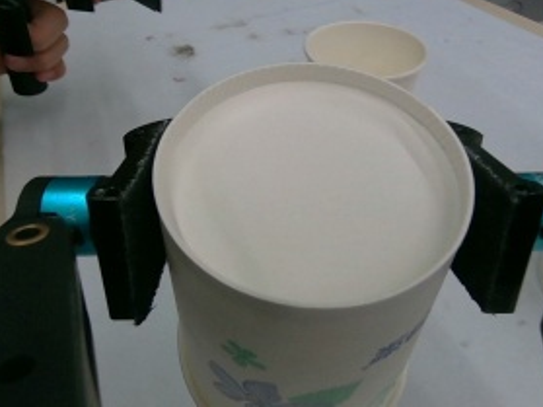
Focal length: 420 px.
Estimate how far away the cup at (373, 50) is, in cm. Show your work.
Physical size ~ 6.9 cm
Opposite edges: (312, 32), (422, 65)
Apparent size = sqrt((422 - 312)**2 + (65 - 32)**2) = 115 px
Depth = focal length * physical size / apparent size = 420 * 6.9 / 115 = 25.2 cm
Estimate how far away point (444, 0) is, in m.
0.504
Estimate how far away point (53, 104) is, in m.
0.355
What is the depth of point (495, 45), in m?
0.418
